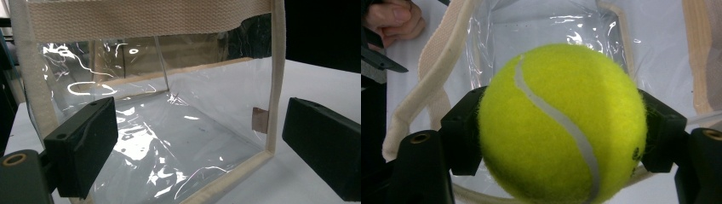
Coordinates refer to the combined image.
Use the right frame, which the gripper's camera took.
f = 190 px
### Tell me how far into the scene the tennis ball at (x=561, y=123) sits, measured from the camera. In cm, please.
Depth: 6.1 cm.

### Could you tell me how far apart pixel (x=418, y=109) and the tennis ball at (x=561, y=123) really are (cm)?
Straight line: 7.6 cm.

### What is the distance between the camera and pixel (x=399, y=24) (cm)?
Around 24.7 cm.

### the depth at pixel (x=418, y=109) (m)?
I'd say 0.094 m.

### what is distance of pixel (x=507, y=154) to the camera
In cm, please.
Approximately 6.3 cm.

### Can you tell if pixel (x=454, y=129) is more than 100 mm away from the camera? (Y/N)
N

